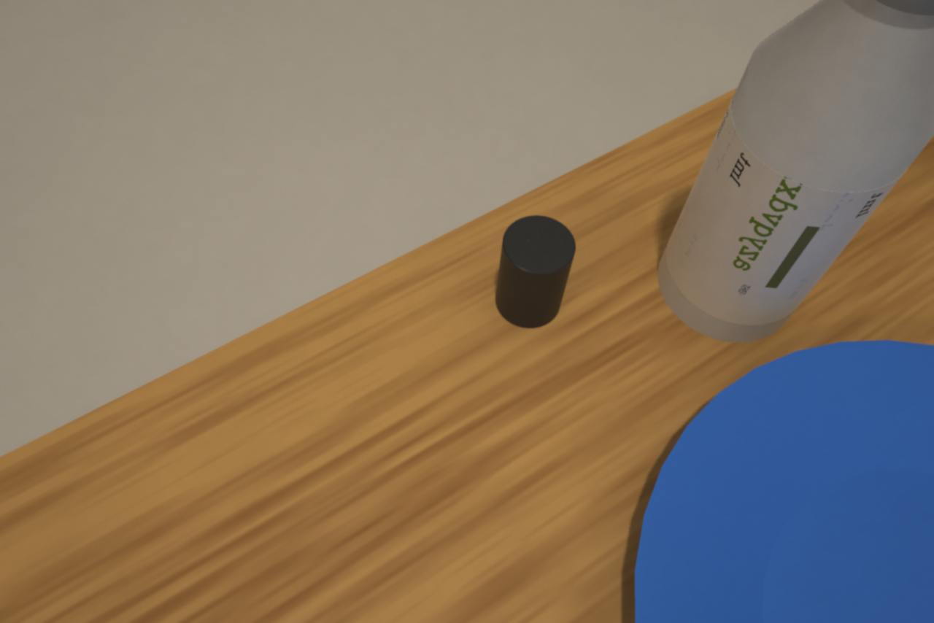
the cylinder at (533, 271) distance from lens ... 28.2 centimetres
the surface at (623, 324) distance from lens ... 32.1 centimetres
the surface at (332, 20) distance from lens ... 42.3 centimetres
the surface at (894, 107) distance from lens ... 21.3 centimetres
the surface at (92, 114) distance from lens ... 37.7 centimetres
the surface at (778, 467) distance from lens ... 27.9 centimetres
